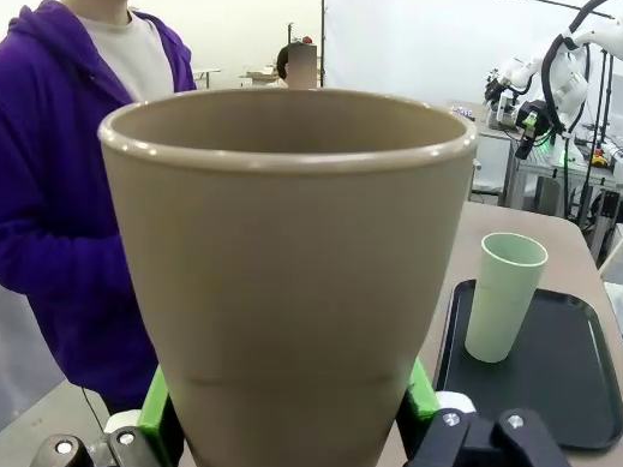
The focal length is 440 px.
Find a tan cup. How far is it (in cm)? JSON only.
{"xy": [289, 216], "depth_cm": 5.8}
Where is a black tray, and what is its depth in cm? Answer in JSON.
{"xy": [556, 372], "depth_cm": 48.6}
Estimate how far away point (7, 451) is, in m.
1.25
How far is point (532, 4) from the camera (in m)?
2.12
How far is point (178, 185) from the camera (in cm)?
5.8
